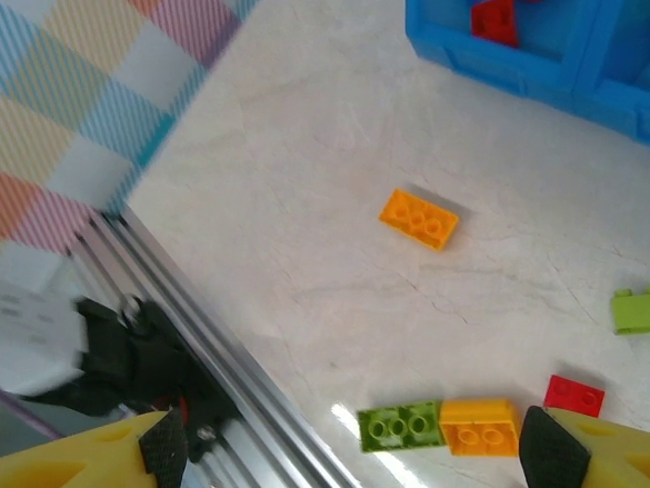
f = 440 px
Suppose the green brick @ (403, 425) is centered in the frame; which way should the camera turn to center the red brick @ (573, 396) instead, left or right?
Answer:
right
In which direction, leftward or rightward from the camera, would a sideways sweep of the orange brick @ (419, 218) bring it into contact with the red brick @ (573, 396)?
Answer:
rightward
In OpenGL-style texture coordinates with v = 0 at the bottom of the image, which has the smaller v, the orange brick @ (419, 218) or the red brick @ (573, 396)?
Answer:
the red brick
